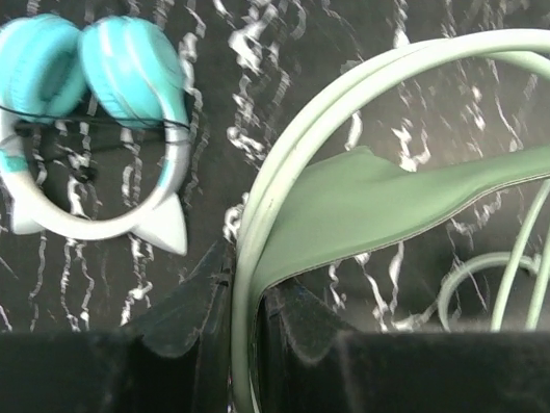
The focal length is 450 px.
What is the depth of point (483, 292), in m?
0.33
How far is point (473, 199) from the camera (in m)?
0.11
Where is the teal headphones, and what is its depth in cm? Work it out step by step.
Location: (49, 58)
Endpoints: (85, 239), (91, 25)
Apparent size = √((91 - 85)² + (239 - 25)²) = 214 px
True size ≈ 17.2 cm
Distance = focal length · true size / apparent size = 450 · 17.2 / 214 = 36.2 cm
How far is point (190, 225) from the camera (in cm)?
38.7
